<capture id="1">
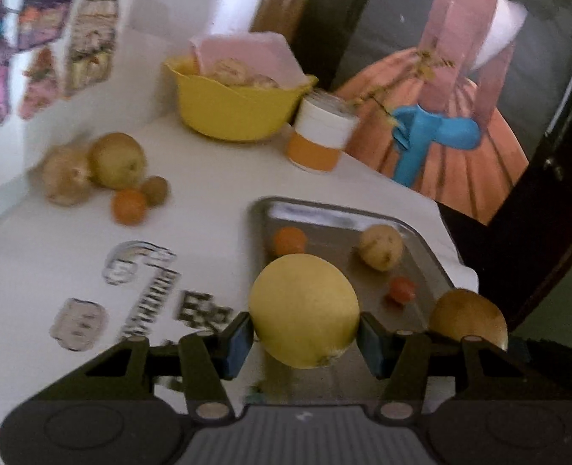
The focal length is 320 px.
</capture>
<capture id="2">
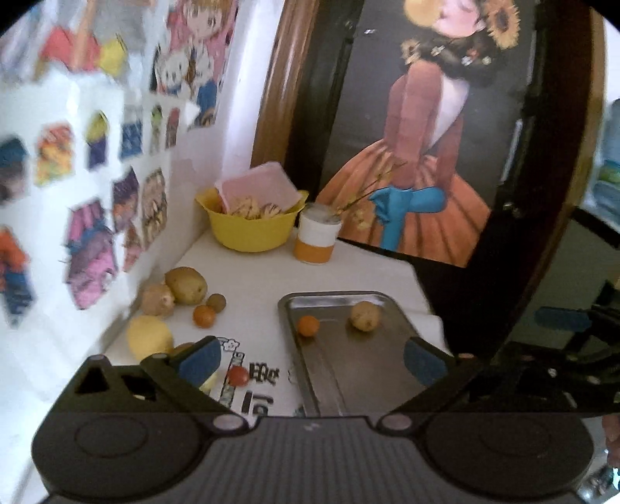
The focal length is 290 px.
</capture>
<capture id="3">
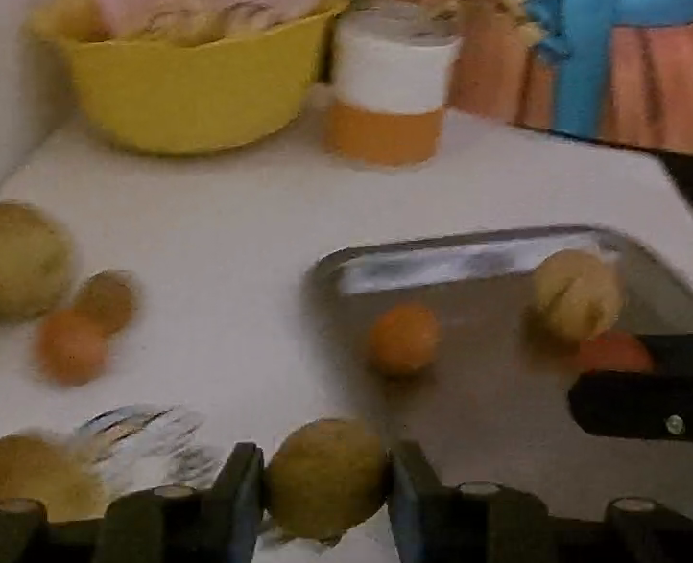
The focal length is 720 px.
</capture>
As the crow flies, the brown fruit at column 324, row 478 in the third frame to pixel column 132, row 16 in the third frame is 33.8 cm.
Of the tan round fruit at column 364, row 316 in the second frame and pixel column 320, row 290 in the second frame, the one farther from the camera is pixel column 320, row 290 in the second frame.
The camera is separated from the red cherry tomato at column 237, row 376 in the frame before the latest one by 29.6 cm.
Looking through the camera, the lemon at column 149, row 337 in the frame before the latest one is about 27.3 cm away.
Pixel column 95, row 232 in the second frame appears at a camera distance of 22.5 cm.
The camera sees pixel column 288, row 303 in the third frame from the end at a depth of 12.5 cm.
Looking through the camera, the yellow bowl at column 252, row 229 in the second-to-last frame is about 49.4 cm away.
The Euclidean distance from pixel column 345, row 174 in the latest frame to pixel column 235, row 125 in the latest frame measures 8.0 cm.
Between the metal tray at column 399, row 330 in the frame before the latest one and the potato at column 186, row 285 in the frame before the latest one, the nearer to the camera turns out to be the potato.
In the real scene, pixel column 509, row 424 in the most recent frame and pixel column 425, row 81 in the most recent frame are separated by 24.5 cm, point to point.
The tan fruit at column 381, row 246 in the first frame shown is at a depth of 28.1 cm.
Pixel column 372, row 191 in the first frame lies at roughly 46.0 cm from the camera.
